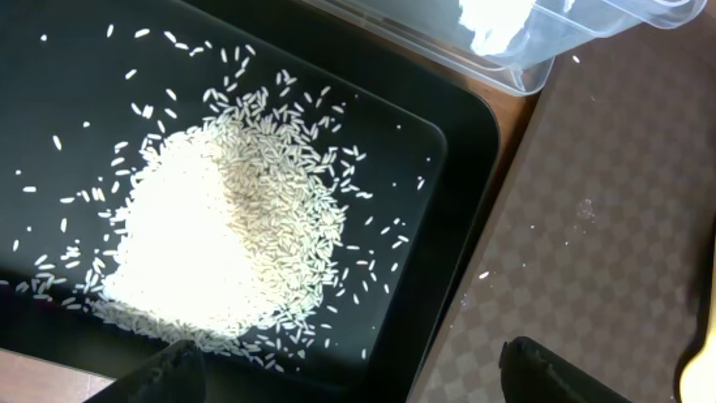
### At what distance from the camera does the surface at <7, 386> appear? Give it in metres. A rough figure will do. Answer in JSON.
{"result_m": 0.20}

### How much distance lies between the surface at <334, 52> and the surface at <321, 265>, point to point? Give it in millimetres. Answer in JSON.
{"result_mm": 115}

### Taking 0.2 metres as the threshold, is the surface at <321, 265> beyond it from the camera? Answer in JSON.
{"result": true}

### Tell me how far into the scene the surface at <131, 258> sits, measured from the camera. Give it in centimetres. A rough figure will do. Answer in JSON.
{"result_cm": 21}

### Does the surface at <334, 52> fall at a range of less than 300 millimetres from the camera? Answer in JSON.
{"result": true}

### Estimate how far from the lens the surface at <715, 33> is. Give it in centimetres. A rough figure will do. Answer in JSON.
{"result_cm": 32}

